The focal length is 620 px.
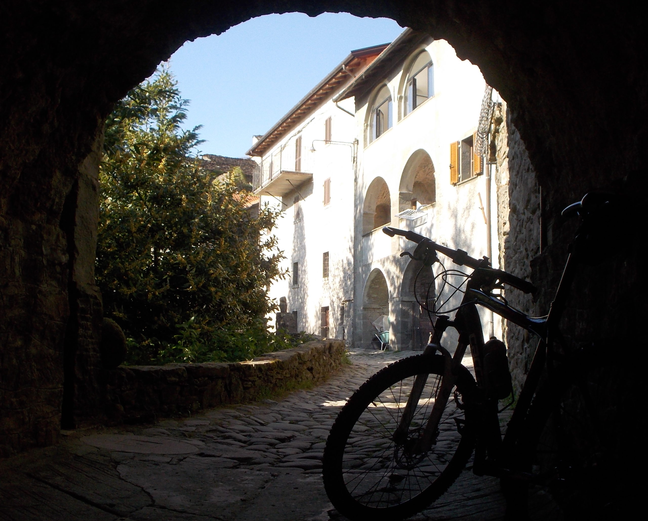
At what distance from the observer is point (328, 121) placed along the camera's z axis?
969 inches

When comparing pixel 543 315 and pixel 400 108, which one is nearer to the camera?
pixel 543 315

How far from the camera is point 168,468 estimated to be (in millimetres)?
3887

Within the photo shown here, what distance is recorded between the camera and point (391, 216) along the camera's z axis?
1970cm

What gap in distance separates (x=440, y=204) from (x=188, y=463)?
528 inches

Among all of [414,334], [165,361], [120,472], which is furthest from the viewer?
[414,334]

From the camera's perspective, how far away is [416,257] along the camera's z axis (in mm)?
2850

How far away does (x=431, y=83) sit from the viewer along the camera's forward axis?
56.7 feet

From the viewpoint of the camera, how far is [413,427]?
2.69 metres

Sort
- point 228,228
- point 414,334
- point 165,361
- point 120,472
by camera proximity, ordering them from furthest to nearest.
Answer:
point 414,334 > point 228,228 > point 165,361 > point 120,472

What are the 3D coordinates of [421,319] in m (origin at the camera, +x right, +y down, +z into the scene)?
(2.95, 1.78, 18.86)

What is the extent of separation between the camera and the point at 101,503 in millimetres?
3053

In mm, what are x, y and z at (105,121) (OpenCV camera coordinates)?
(-1504, -952, 4273)

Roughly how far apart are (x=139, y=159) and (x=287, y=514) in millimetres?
6478

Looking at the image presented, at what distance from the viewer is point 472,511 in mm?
2729

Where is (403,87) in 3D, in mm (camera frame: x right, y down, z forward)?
(2416, -5250, 18875)

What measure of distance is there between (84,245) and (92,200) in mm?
389

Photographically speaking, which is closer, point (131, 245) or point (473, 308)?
point (473, 308)

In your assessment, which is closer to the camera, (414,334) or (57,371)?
(57,371)

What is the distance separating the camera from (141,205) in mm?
8414

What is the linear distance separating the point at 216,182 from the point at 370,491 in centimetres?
849

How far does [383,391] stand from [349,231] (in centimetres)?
1994

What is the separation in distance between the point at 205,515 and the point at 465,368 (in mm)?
1444
